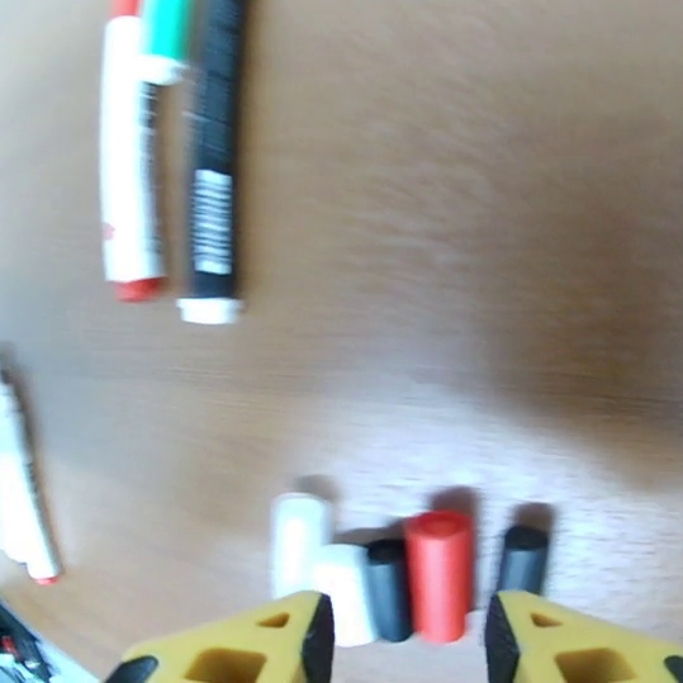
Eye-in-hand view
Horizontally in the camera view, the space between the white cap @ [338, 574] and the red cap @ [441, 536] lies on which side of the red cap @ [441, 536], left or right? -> Left
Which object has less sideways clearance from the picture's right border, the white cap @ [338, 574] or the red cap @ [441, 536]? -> The red cap
